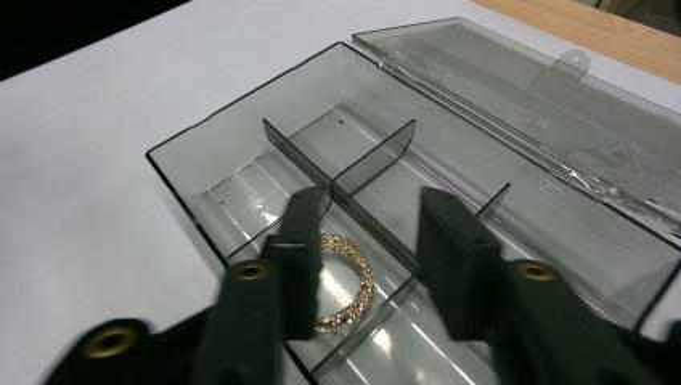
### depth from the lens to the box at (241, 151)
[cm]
Roughly 19.8 cm from the viewpoint.

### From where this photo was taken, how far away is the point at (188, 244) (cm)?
Depth: 18.2 cm.

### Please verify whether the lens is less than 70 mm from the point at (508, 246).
No

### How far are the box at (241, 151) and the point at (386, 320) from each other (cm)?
Approximately 11.9 cm.

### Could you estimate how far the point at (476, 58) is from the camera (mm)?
Estimated at 246 mm.

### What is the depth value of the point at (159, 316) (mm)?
Somewhere near 162 mm.

